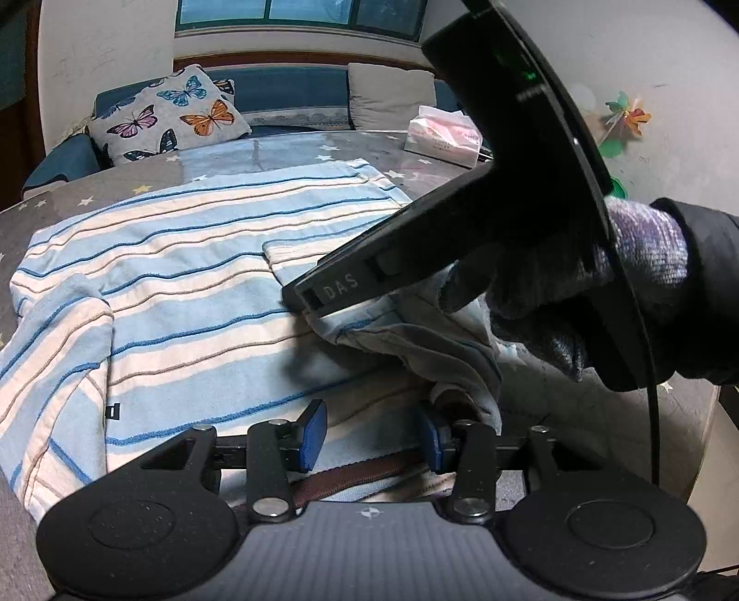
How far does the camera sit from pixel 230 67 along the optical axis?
1.287m

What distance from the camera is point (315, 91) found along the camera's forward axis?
1528 millimetres

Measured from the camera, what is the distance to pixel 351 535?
0.169 feet

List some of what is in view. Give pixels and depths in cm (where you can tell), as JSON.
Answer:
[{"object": "grey star-print table", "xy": [56, 204]}, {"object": "butterfly cushion", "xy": [166, 120], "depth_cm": 100.5}, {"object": "pink tissue pack", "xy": [444, 134], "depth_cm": 47.6}, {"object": "blue-and-cream striped sweater", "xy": [194, 259], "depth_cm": 23.8}, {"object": "pinwheel", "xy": [628, 116], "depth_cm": 118.1}]

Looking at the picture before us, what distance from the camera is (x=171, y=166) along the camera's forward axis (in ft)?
1.203

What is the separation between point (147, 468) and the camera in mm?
68

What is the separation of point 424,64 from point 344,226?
9.648 feet

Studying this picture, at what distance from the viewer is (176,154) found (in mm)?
402

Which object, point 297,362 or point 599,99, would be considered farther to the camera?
point 599,99

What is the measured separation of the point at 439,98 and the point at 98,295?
232.1cm

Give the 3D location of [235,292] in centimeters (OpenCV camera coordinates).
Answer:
(-9.3, -2.2, 22.1)

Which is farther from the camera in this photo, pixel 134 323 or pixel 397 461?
pixel 134 323

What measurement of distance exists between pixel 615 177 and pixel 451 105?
1173 mm

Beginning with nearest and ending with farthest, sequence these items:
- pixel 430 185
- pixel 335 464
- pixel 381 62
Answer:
pixel 335 464
pixel 430 185
pixel 381 62

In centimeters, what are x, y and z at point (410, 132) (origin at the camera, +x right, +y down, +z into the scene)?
(6.1, -30.7, 48.7)

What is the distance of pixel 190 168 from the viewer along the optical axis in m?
0.366

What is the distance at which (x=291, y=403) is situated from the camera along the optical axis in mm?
172

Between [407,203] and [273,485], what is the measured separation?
32.6 centimetres
